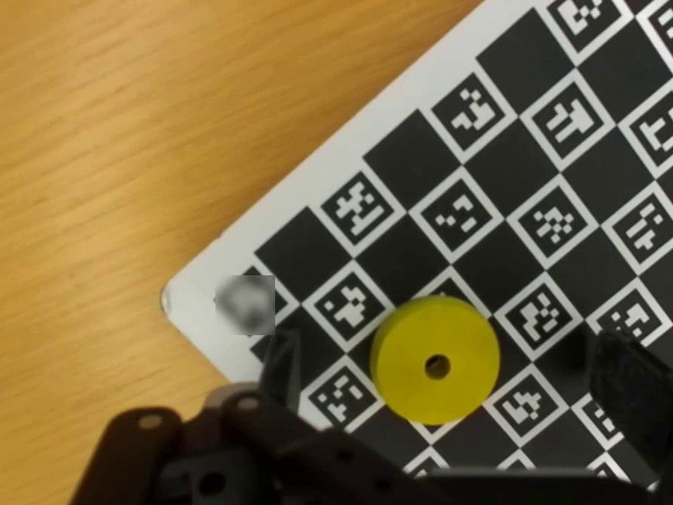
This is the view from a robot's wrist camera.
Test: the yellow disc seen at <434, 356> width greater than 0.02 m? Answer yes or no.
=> Yes.
